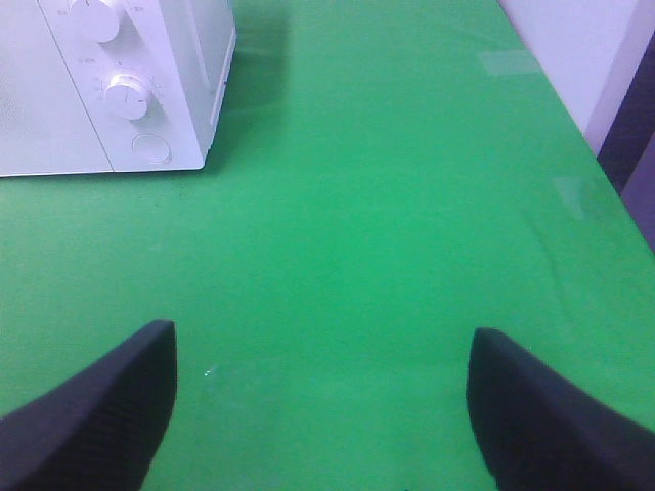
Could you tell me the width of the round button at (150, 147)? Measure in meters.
0.035
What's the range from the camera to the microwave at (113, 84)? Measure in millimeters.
431
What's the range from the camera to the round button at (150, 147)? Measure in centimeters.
49.4
